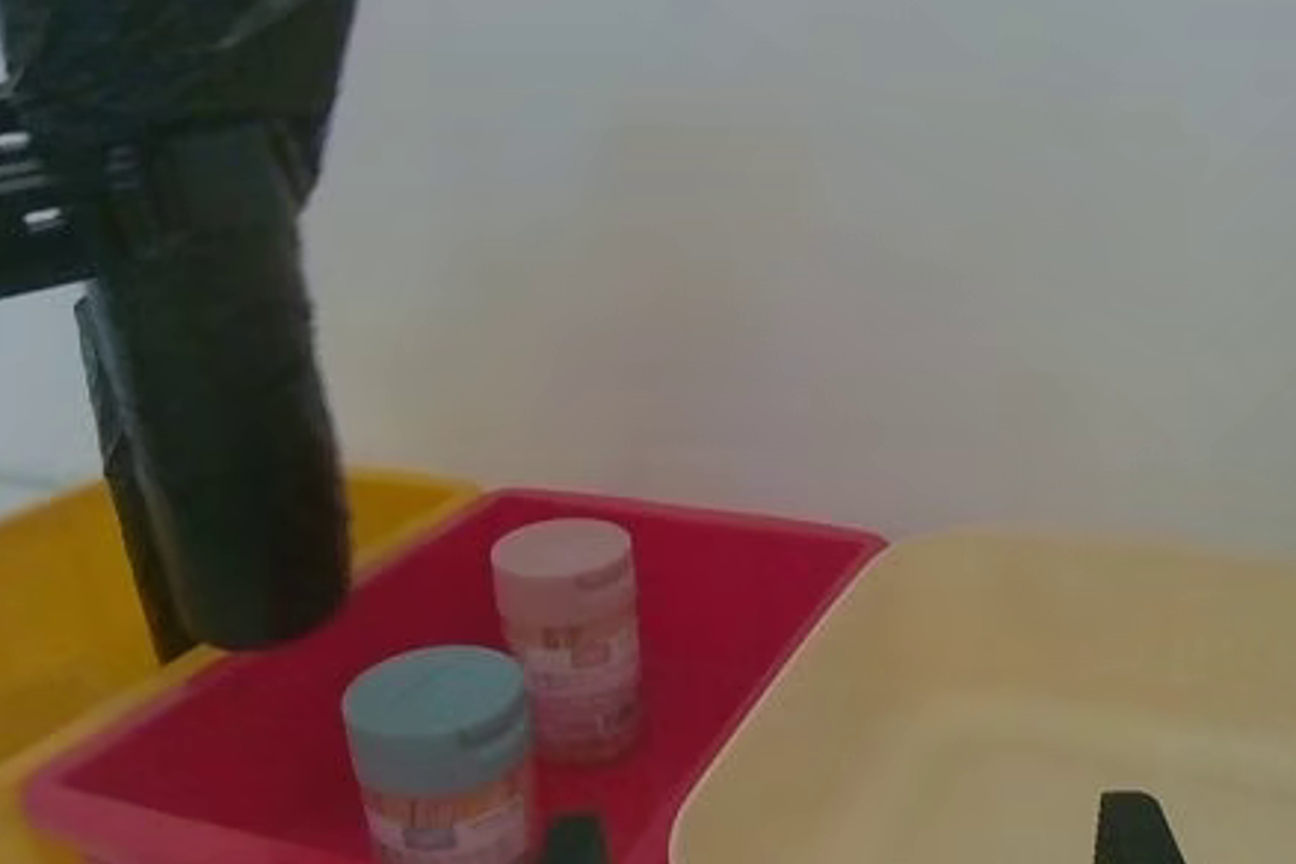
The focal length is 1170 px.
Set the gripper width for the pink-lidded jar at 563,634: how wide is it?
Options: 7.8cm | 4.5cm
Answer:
4.5cm
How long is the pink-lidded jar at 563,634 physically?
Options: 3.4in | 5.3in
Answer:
3.4in
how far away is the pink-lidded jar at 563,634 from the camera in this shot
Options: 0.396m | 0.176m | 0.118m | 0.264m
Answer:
0.396m
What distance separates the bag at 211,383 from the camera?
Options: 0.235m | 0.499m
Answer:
0.235m
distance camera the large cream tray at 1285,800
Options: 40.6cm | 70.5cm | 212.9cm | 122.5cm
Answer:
40.6cm
